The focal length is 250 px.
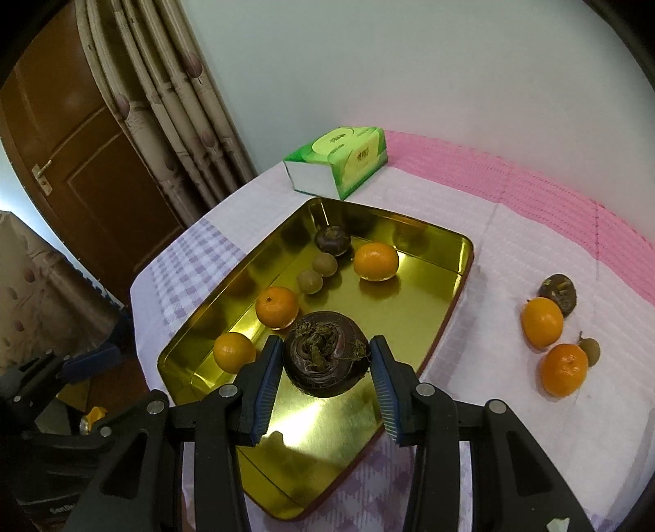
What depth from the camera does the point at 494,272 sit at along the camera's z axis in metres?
0.201

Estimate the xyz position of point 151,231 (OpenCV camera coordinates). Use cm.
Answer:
(-89.2, -23.5, 104.2)

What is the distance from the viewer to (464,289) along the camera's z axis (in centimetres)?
20.1

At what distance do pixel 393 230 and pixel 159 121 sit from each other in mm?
1032

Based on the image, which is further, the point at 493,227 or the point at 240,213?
the point at 240,213

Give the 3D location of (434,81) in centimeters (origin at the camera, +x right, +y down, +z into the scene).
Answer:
(18.3, -33.5, 30.1)

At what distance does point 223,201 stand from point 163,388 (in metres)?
0.342

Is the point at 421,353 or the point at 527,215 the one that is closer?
the point at 421,353

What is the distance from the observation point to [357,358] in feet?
0.346

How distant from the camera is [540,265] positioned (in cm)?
18.8

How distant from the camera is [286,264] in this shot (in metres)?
0.267

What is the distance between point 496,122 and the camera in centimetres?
27.7

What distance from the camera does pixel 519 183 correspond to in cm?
26.7

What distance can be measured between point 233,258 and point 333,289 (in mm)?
147

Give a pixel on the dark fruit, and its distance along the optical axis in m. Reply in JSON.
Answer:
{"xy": [326, 358], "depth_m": 0.105}

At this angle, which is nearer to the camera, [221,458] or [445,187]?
[221,458]

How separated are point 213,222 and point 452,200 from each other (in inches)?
14.42

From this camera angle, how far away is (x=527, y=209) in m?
0.236

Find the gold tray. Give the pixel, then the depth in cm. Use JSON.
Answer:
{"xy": [446, 295], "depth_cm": 20.1}
